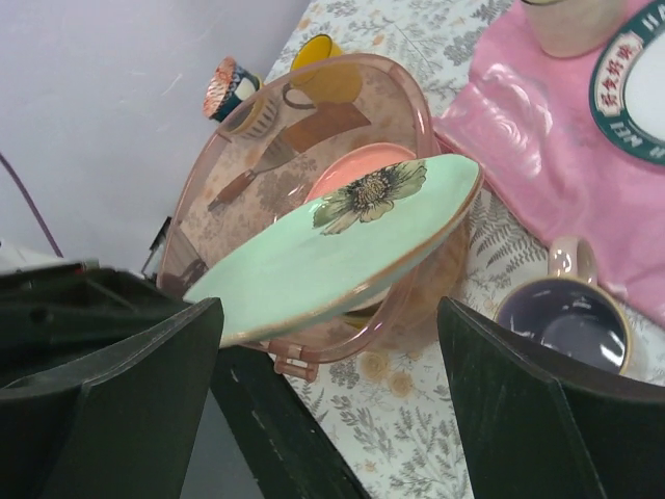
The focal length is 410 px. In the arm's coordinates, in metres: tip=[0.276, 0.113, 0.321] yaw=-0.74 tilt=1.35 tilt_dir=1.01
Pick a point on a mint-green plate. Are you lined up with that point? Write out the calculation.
Mint-green plate: at (340, 248)
Where the gripper would land if lowered vertically: (548, 382)
Gap right in the picture ≈ -0.038 m
Gap up in the picture ≈ 0.055 m
Picture right, in the arm's axes = (cos(yaw), sin(yaw)) = (cos(-0.74), sin(-0.74)) = (0.738, -0.674)
Picture up, in the arm's axes = (-sin(yaw), cos(yaw)) = (0.674, 0.738)
Move = gap right × picture right + gap up × picture up = -0.038 × (0.738, -0.674) + 0.055 × (0.674, 0.738) = (0.009, 0.066) m
Target = tip + move = (0.276, 0.113) + (0.009, 0.066) = (0.285, 0.179) m
Distance to move = √(0.009² + 0.066²) = 0.067 m
Lined up (within 0.02 m)? 0.067 ≥ 0.02, so no
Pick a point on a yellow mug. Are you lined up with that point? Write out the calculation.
Yellow mug: at (336, 83)
Where the gripper would land if lowered vertically: (548, 382)
Gap right in the picture ≈ -0.134 m
Gap up in the picture ≈ 0.342 m
Picture right, in the arm's axes = (cos(yaw), sin(yaw)) = (cos(-0.74), sin(-0.74)) = (0.738, -0.674)
Picture up, in the arm's axes = (-sin(yaw), cos(yaw)) = (0.674, 0.738)
Move = gap right × picture right + gap up × picture up = -0.134 × (0.738, -0.674) + 0.342 × (0.674, 0.738) = (0.132, 0.343) m
Target = tip + move = (0.276, 0.113) + (0.132, 0.343) = (0.408, 0.456) m
Distance to move = √(0.132² + 0.343²) = 0.368 m
Lined up (within 0.02 m)? 0.368 ≥ 0.02, so no
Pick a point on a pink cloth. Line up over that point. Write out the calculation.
Pink cloth: at (521, 119)
Where the gripper would land if lowered vertically: (548, 382)
Gap right in the picture ≈ 0.032 m, after correcting for the viewing angle (in raw pixels, the point is left of the landing spot)
Gap up in the picture ≈ 0.275 m
Picture right, in the arm's axes = (cos(yaw), sin(yaw)) = (cos(-0.74), sin(-0.74)) = (0.738, -0.674)
Picture up, in the arm's axes = (-sin(yaw), cos(yaw)) = (0.674, 0.738)
Move = gap right × picture right + gap up × picture up = 0.032 × (0.738, -0.674) + 0.275 × (0.674, 0.738) = (0.209, 0.181) m
Target = tip + move = (0.276, 0.113) + (0.209, 0.181) = (0.485, 0.294) m
Distance to move = √(0.209² + 0.181²) = 0.276 m
Lined up to begin with (within 0.02 m)? 0.276 ≥ 0.02, so no
